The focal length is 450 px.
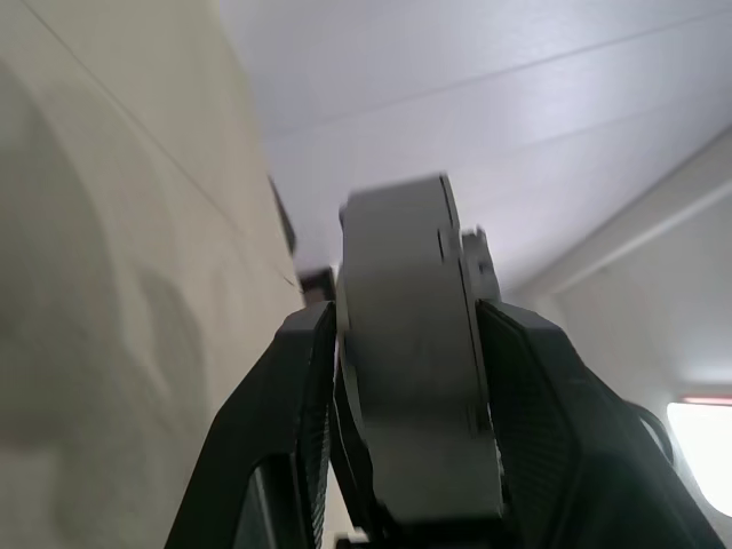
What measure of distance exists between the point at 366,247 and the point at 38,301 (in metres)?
0.094

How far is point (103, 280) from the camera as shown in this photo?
0.161 meters

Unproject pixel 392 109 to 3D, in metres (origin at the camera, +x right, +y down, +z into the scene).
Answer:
(0.051, -0.307, 0.817)

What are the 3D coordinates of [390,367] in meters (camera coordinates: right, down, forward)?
(0.005, 0.018, 0.091)

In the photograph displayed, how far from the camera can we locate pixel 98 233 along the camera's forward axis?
16.9cm

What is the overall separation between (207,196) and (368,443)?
0.940 ft

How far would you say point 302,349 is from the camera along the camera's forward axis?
0.077 metres

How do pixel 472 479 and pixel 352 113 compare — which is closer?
pixel 472 479

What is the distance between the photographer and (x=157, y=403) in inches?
6.64

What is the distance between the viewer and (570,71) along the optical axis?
0.836 metres

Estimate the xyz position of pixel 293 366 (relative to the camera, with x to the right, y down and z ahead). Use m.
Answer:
(-0.011, 0.014, 0.073)

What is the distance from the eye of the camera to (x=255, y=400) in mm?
68

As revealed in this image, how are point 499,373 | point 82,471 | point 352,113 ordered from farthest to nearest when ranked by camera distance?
point 352,113
point 82,471
point 499,373

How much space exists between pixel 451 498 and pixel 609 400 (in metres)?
0.046

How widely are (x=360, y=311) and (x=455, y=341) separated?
0.020m

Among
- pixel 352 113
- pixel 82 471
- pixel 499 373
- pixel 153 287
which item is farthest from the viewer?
pixel 352 113

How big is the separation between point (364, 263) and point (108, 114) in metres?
0.182

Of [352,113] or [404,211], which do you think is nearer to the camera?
[404,211]

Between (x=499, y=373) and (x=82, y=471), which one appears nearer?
(x=499, y=373)

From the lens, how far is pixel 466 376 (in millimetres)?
88

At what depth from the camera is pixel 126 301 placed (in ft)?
0.566

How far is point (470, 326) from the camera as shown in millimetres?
91
